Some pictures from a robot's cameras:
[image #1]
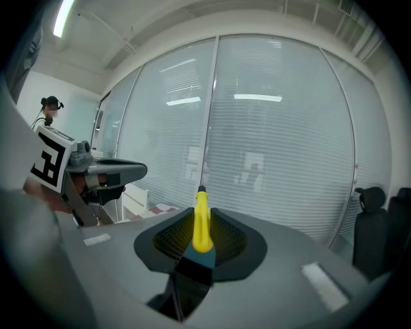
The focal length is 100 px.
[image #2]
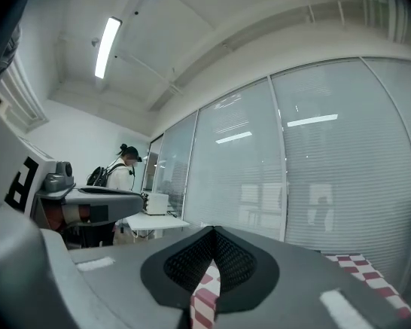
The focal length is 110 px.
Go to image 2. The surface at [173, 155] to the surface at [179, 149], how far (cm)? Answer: Estimated: 16.1 centimetres.
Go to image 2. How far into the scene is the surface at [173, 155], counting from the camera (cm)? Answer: The camera is 172.9 centimetres from the surface at [173, 155].
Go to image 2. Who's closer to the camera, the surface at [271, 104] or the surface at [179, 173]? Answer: The surface at [271, 104] is in front.
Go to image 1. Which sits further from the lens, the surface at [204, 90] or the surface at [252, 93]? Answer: The surface at [204, 90] is more distant.
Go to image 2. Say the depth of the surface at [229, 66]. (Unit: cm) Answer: About 139.3 centimetres from the camera.
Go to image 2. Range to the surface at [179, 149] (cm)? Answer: It's 164.4 centimetres away.
